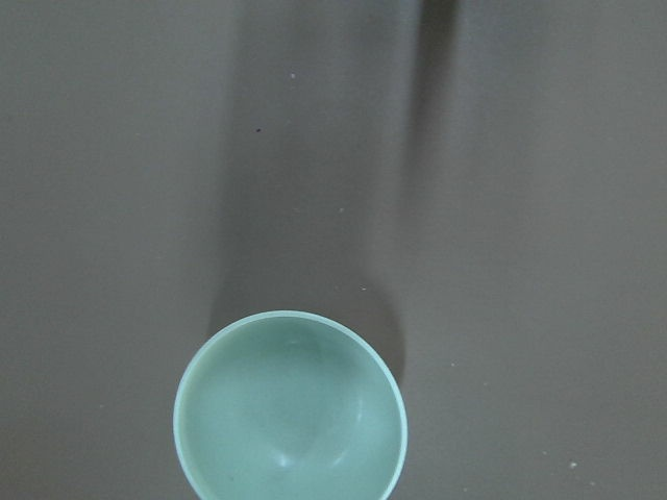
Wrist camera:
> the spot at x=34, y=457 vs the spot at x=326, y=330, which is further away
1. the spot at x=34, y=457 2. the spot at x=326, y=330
1
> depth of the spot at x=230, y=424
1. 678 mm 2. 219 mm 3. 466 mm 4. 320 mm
4
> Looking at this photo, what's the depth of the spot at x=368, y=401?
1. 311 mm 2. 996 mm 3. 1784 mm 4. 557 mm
1
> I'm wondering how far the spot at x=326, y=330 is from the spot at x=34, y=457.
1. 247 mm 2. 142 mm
1
